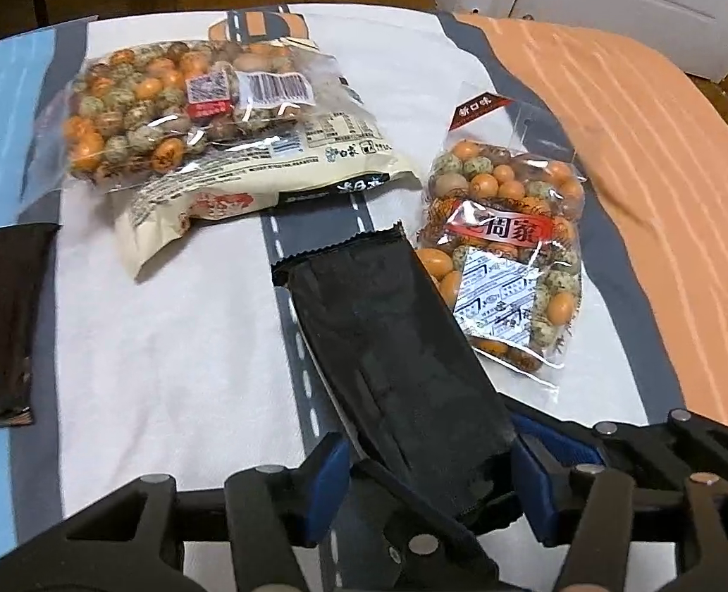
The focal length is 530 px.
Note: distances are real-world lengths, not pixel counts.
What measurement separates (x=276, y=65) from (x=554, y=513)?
260 millimetres

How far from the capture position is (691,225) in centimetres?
32.3

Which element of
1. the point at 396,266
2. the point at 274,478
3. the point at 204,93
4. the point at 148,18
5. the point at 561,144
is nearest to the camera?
the point at 274,478

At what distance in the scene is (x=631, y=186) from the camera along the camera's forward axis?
331mm

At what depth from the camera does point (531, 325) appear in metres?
0.25

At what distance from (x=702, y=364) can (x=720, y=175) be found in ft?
0.65

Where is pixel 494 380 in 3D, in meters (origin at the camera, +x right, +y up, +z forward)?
(0.063, -0.041, 0.249)

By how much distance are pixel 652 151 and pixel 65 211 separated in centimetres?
41.4

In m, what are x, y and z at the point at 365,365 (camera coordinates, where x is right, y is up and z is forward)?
(0.000, -0.022, 0.170)

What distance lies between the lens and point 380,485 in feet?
0.46

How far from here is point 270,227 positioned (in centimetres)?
28.1

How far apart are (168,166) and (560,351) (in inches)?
8.75

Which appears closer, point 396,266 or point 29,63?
point 396,266

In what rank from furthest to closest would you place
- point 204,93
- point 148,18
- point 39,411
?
point 148,18, point 204,93, point 39,411

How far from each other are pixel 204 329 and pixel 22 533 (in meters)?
0.14

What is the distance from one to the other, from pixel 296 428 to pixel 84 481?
10.5 cm

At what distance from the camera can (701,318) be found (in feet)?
0.93

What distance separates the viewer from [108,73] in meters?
0.25

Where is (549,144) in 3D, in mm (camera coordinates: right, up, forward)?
(123, 104, 331)

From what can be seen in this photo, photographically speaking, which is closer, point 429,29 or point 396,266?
point 396,266

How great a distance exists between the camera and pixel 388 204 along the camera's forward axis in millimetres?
297

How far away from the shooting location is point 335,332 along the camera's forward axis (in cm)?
17.6

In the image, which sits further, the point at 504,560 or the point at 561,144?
the point at 561,144
